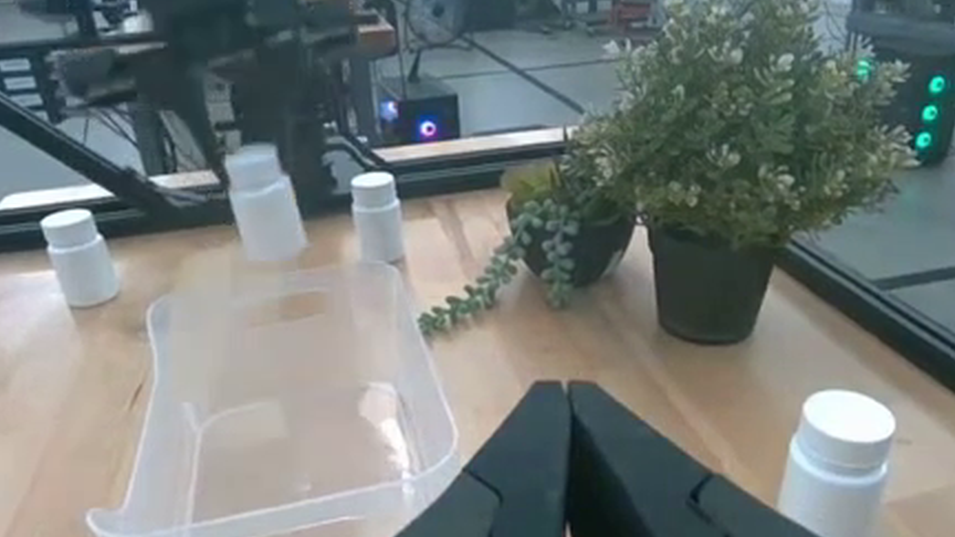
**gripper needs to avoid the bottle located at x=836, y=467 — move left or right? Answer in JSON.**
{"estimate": "left"}

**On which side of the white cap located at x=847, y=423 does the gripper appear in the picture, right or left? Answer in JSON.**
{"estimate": "left"}

